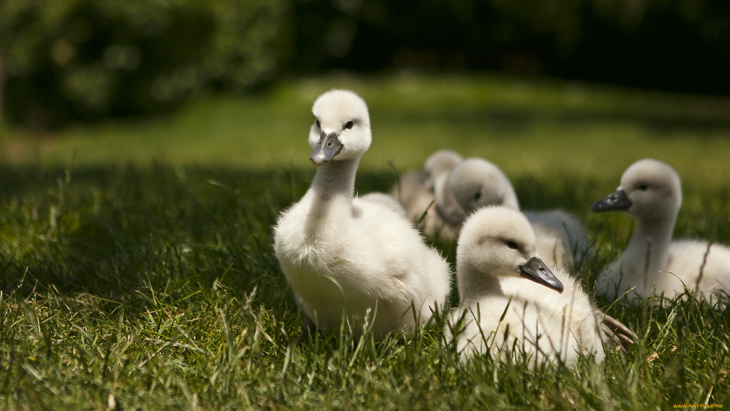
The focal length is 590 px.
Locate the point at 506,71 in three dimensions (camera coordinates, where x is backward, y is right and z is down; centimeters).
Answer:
(-2223, 536, -507)

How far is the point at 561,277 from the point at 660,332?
18.7 inches

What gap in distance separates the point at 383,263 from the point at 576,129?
11435mm

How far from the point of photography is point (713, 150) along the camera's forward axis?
407 inches

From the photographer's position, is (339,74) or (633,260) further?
(339,74)

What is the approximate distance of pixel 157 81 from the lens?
13594 mm

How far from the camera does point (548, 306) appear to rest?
8.41 ft

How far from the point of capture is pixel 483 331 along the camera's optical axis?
92.0 inches

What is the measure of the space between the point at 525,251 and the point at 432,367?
0.70 metres

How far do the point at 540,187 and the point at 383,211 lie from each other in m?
3.25

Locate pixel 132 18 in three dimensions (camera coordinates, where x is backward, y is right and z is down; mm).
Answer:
(-12398, -4909, -3944)

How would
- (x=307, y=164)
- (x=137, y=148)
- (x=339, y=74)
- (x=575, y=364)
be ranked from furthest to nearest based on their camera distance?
1. (x=339, y=74)
2. (x=137, y=148)
3. (x=307, y=164)
4. (x=575, y=364)

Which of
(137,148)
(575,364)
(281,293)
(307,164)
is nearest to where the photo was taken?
(575,364)

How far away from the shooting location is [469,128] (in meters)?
12.8

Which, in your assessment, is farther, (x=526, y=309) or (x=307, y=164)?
(x=307, y=164)

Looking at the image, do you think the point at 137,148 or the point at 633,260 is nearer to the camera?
the point at 633,260

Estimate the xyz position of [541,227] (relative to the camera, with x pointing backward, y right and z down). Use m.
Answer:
(-3.51, 1.06, 0.13)

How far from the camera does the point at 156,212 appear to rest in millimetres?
3982

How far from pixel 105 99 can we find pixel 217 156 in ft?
17.1

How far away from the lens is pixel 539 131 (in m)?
12.7

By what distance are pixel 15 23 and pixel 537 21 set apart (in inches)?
556

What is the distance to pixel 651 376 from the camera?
6.92 feet

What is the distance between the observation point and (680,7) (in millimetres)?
14664
